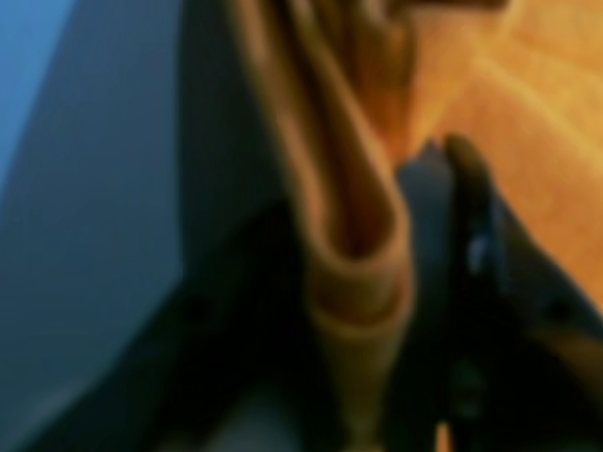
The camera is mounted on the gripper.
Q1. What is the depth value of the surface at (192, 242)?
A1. Somewhere near 12 centimetres.

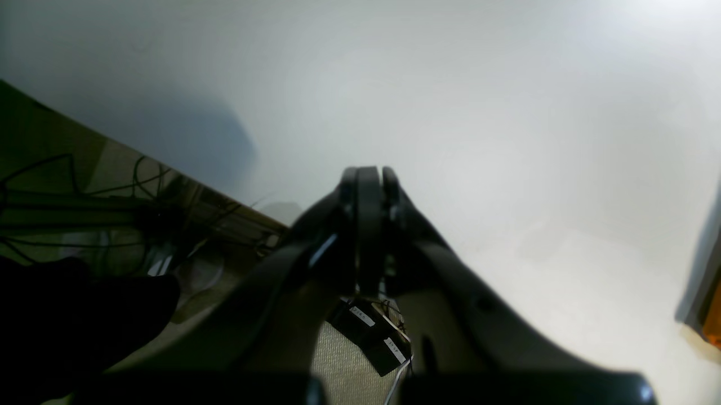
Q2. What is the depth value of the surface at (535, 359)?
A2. Somewhere near 5 centimetres.

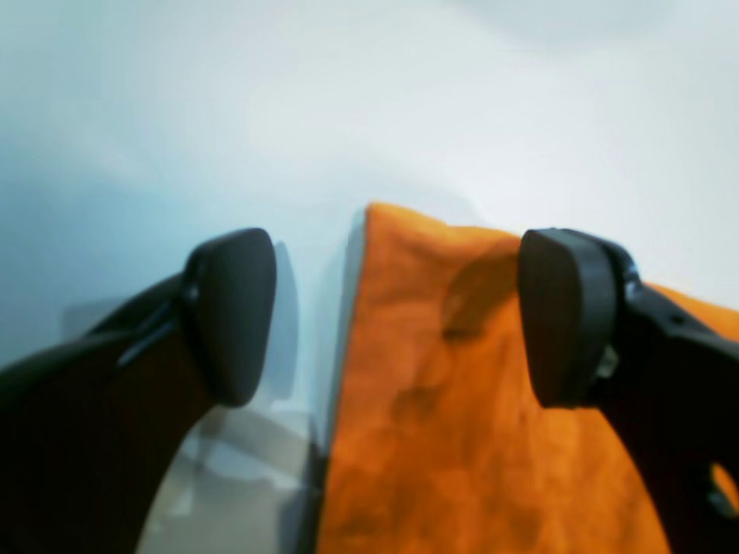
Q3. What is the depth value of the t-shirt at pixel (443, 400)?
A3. Somewhere near 12 centimetres.

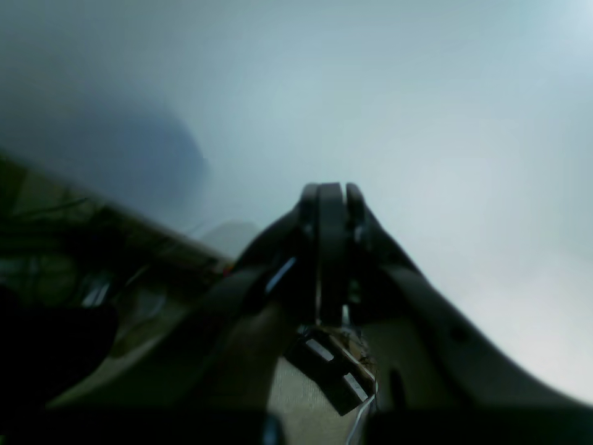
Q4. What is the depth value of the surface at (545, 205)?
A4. Somewhere near 17 centimetres.

